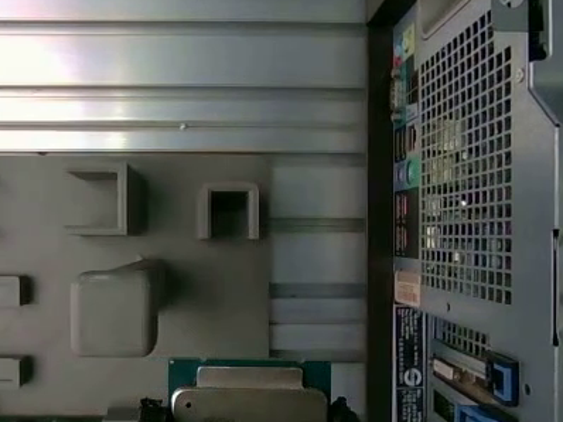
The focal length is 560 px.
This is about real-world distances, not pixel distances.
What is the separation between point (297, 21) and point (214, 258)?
5.92 inches

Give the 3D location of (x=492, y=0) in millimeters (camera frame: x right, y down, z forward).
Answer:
(69, -69, 197)

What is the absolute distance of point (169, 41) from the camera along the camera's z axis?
336 millimetres

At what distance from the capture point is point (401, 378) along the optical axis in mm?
326

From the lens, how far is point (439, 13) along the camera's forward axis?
0.918 ft

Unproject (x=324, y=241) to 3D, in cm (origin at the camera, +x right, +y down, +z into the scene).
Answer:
(2.5, 1.8, 34.2)

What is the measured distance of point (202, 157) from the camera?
33.3 centimetres

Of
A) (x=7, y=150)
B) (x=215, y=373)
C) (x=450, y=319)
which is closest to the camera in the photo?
(x=215, y=373)

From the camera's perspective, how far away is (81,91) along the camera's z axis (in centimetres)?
32.9

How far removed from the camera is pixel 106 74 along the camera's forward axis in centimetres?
33.0

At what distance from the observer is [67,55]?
328 millimetres

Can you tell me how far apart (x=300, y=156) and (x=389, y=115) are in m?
0.06

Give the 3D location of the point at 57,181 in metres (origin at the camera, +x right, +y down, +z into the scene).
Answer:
(-0.132, -0.017, 0.319)

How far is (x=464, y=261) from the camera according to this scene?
0.802ft

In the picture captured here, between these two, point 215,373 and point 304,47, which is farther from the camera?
point 304,47

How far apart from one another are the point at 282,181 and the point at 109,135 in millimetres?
107

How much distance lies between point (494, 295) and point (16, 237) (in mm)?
255

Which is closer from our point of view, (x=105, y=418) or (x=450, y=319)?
(x=450, y=319)

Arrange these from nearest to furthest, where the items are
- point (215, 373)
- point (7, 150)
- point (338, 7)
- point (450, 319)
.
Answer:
1. point (215, 373)
2. point (450, 319)
3. point (7, 150)
4. point (338, 7)

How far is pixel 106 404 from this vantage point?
1.042 ft

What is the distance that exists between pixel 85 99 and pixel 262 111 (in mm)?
106

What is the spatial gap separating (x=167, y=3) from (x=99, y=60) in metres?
0.05
